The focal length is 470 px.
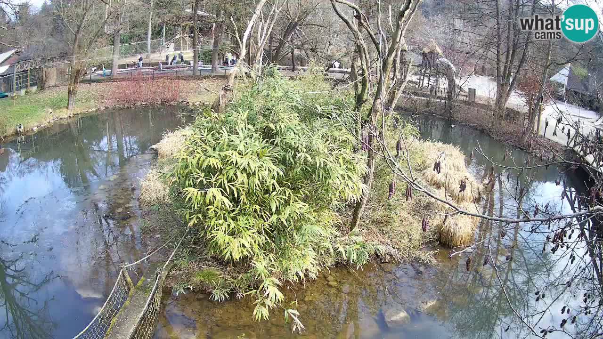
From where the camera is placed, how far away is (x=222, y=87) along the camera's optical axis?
5.94 metres

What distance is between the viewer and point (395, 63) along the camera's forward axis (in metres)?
6.15

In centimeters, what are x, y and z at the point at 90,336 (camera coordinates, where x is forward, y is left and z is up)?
(471, 213, -169)

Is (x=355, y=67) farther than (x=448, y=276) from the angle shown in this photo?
Yes

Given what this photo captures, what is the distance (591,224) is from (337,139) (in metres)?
4.90

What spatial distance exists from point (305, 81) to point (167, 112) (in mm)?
9026

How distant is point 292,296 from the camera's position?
5656mm

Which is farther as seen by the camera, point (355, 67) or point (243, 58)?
point (355, 67)

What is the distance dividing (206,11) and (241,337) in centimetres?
1808

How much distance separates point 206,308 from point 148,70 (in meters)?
17.1

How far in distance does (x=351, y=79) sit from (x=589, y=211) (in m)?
8.29

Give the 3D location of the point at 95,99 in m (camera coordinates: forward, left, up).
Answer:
(16.55, 7.30, 2.48)

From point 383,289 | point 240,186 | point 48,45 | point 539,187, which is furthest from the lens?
point 48,45

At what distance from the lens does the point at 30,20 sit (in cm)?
2219

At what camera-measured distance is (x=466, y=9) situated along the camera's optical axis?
47.5 ft

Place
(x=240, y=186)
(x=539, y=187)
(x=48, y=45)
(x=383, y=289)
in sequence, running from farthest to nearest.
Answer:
(x=48, y=45) > (x=539, y=187) > (x=383, y=289) > (x=240, y=186)

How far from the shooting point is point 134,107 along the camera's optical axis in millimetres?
16734

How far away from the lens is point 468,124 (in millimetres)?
15023

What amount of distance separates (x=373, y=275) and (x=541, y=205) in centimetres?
373

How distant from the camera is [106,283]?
19.2 ft

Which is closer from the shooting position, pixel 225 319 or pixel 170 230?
pixel 225 319

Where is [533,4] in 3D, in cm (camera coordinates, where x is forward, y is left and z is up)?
(1283, -637, 454)

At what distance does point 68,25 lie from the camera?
16297 millimetres
